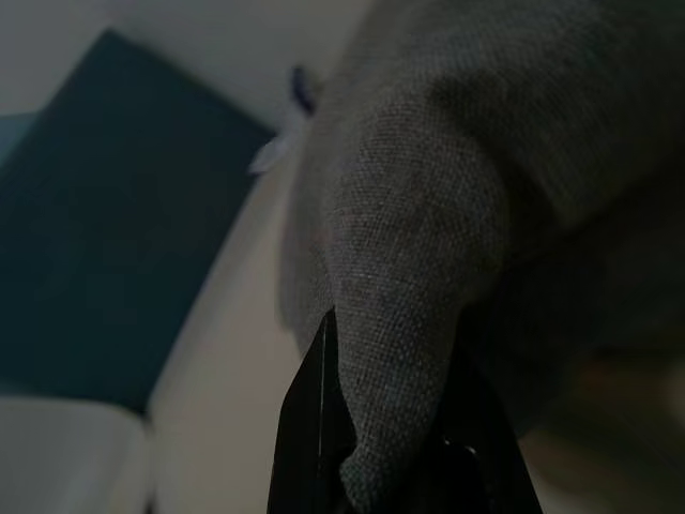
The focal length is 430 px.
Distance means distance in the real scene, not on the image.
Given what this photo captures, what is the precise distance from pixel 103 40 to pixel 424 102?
1.04m

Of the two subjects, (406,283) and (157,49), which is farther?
(157,49)

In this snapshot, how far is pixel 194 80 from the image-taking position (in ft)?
3.03

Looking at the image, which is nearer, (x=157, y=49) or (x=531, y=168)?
(x=531, y=168)

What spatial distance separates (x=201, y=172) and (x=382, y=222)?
94.1 centimetres

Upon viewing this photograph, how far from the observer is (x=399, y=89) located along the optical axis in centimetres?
7.5

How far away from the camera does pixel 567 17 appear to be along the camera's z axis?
69 millimetres

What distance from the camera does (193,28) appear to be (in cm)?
82.0

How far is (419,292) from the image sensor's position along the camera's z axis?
0.209ft

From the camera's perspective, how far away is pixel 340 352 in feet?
0.22

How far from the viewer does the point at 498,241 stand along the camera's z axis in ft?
0.22

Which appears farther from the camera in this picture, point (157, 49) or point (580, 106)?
point (157, 49)

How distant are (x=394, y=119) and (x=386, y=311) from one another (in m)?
0.03

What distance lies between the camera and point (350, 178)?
0.243ft

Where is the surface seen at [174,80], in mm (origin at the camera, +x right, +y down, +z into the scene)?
(-363, -363, 915)

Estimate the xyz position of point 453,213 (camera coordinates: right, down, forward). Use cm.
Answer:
(1.6, -0.6, 6.6)

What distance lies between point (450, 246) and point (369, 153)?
0.02 metres

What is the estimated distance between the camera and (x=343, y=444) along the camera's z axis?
0.06 m

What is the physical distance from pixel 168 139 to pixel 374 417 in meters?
0.97

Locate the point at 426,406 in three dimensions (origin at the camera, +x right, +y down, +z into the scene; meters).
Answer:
(0.011, 0.022, 0.062)

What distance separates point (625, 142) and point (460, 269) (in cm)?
3.6
